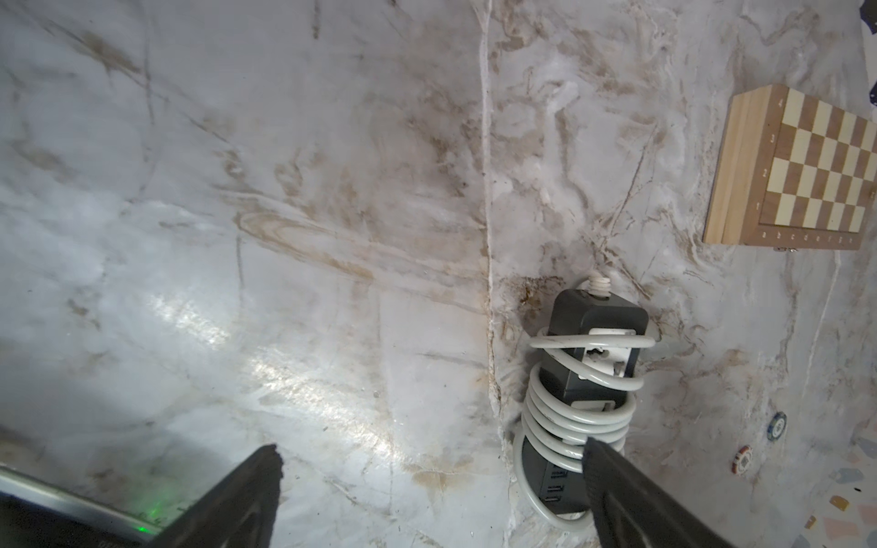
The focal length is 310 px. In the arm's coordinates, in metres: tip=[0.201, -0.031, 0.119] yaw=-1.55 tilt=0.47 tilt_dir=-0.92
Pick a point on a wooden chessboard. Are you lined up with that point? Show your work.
Wooden chessboard: at (796, 187)
Going straight down, the gripper lands at: (366, 334)
Gap right in the picture ≈ 0.396 m
Gap up in the picture ≈ 0.094 m
Picture right, in the arm's axes = (cos(yaw), sin(yaw)) = (cos(-1.55), sin(-1.55)) = (0.021, -1.000)
Picture up, in the arm's axes = (-sin(yaw), cos(yaw)) = (1.000, 0.021)
Move = gap right × picture right + gap up × picture up = 0.396 × (0.021, -1.000) + 0.094 × (1.000, 0.021) = (0.102, -0.394) m
New position = tip + move = (0.201, -0.031) + (0.102, -0.394) = (0.303, -0.425) m
Distance to move = √(0.102² + (-0.394)²) = 0.407 m
Lined up (within 0.02 m)? 0.407 ≥ 0.02, so no
